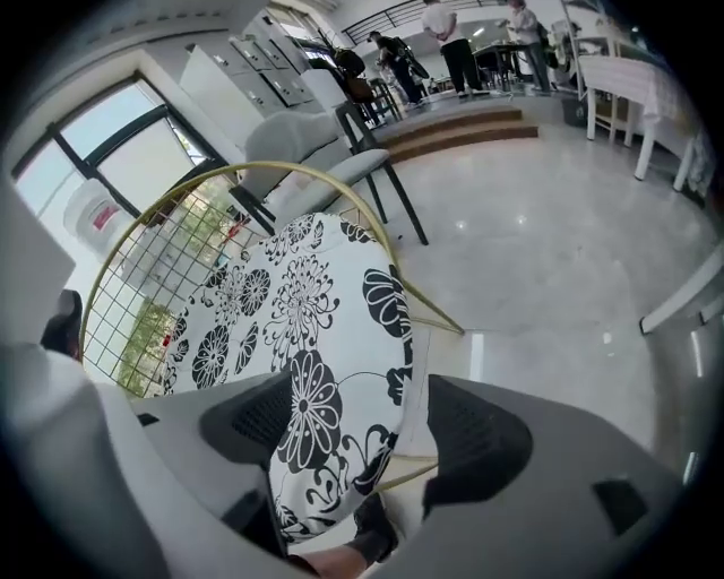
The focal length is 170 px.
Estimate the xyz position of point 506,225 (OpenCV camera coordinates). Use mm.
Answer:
(627, -292, 564)

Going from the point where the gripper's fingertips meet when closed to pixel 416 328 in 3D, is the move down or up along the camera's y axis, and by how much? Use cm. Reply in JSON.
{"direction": "down", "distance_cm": 6.6}

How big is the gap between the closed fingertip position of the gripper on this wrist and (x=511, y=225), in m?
0.861

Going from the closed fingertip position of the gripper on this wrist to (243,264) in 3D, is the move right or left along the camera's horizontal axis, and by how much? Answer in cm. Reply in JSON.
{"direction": "left", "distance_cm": 20.9}

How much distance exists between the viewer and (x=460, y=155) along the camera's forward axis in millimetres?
995

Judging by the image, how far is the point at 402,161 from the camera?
1394mm

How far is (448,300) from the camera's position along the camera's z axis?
560 millimetres

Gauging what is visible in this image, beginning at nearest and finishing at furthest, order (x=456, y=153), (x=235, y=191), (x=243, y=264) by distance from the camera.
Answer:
(x=243, y=264) → (x=235, y=191) → (x=456, y=153)

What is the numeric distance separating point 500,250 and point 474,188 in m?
0.494

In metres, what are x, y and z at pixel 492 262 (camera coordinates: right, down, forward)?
(0.496, -0.116, 0.532)

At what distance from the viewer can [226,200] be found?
1317mm

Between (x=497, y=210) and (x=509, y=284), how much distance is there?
1.341ft

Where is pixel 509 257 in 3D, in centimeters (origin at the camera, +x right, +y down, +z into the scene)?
(55.8, -13.7, 50.3)

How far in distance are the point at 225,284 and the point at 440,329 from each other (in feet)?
1.958

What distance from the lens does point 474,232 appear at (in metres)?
0.633

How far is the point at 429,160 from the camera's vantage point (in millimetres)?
1171

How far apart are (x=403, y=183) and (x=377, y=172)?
550 mm

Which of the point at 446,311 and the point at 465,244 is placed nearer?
the point at 446,311

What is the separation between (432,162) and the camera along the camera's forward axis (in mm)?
1125

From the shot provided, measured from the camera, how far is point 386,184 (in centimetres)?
124.1

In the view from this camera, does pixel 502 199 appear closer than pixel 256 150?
No

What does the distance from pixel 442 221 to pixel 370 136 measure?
51.4cm

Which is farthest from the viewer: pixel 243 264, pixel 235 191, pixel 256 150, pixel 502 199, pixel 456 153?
pixel 456 153

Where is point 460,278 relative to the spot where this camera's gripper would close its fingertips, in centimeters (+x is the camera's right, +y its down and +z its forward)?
(38.4, -11.0, 46.5)

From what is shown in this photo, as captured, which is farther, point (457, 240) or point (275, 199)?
point (275, 199)

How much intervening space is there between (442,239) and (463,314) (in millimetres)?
372

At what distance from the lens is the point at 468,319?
49.2cm
